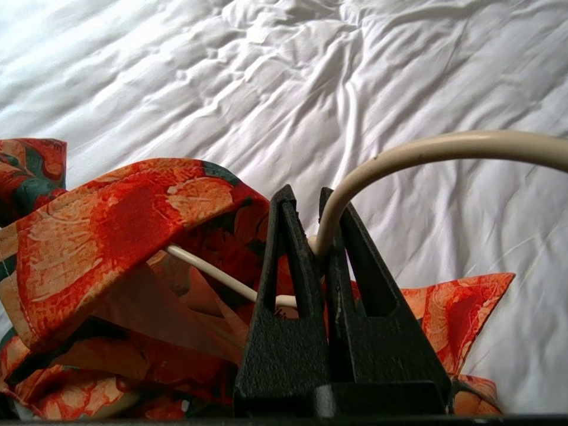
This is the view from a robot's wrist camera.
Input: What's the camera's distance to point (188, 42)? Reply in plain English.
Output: 62.8 centimetres or so.
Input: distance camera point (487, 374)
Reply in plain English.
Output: About 45.6 centimetres from the camera.
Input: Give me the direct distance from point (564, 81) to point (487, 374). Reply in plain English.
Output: Looks like 48.6 centimetres.
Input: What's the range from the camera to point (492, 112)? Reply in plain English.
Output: I'd estimate 58.9 centimetres.
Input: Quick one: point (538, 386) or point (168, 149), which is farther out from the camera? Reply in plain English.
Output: The more distant is point (168, 149).
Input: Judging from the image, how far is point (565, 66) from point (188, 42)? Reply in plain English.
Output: approx 62.9 centimetres
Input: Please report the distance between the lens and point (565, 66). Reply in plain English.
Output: Approximately 62.8 centimetres.
